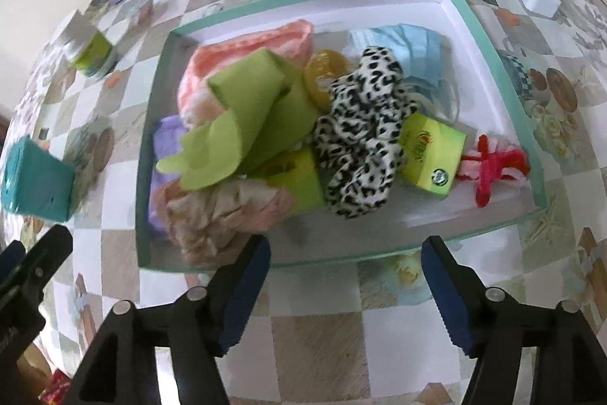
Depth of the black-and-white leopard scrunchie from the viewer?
Approx. 6.0 inches
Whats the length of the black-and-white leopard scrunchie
Approx. 3.7 inches
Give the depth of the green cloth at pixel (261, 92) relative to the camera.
Approx. 5.1 inches
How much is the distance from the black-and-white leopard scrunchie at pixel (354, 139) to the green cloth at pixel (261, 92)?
Approx. 2.2 inches
